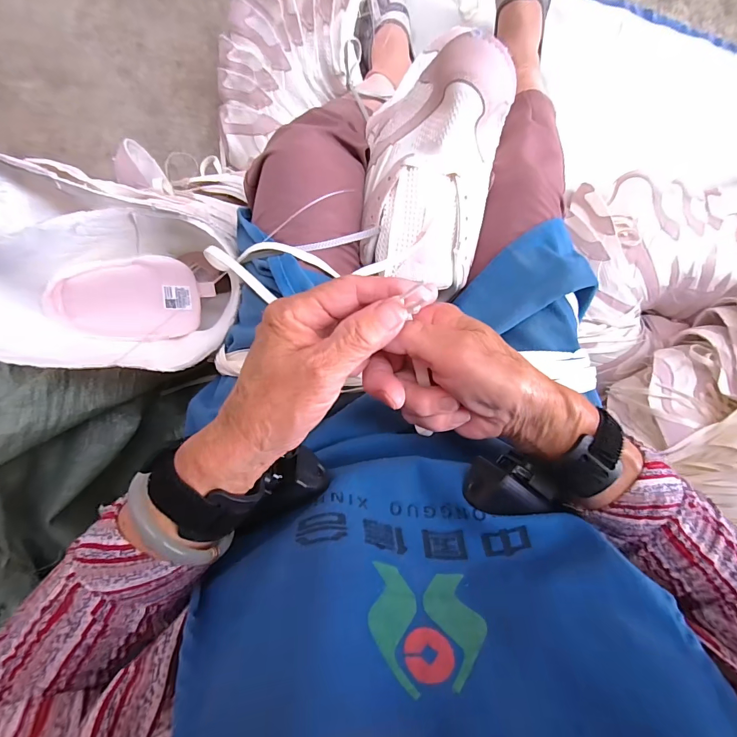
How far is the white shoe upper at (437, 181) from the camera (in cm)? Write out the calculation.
Edges: (461, 30), (398, 278)
Actual size ~ 22.6 cm
Apparent size = sqrt((461 - 398)**2 + (278 - 30)**2) = 256 px
Focal length ~ 390 px
Depth = focal length * actual size / apparent size = 390 * 22.6 / 256 = 34.4 cm
